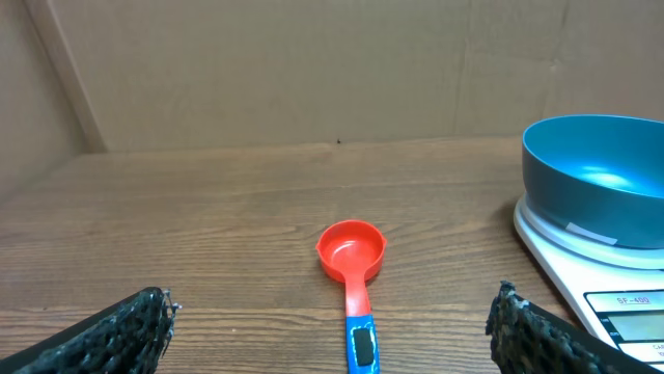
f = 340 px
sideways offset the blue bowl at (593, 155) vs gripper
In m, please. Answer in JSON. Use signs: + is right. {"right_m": 0.288}
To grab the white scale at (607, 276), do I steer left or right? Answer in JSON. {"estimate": "right"}
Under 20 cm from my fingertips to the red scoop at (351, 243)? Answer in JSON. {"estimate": false}
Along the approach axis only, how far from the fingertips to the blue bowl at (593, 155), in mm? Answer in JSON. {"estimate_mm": 278}
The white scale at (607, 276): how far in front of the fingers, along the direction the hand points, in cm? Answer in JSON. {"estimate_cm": 14.4}
